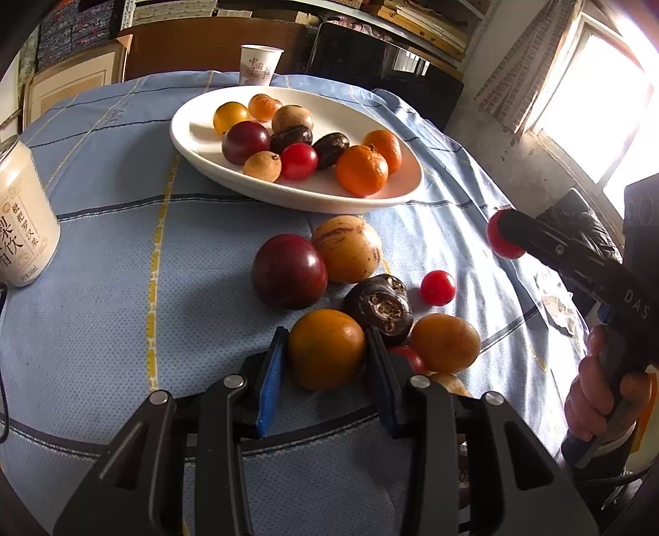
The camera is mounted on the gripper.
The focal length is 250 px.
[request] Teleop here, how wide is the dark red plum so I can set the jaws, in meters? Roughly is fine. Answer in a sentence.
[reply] To fit around the dark red plum, the fingers should spread 0.04 metres.
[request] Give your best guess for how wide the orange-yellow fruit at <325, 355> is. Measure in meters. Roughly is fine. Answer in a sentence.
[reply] A gripper closing on the orange-yellow fruit at <325, 355> needs an opening of about 0.03 metres.
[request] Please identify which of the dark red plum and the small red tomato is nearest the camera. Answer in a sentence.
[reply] In the comparison between the dark red plum and the small red tomato, the closer to the camera is the dark red plum.
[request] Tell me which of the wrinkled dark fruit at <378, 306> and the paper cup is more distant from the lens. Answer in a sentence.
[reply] Of the wrinkled dark fruit at <378, 306> and the paper cup, the camera is farther from the paper cup.
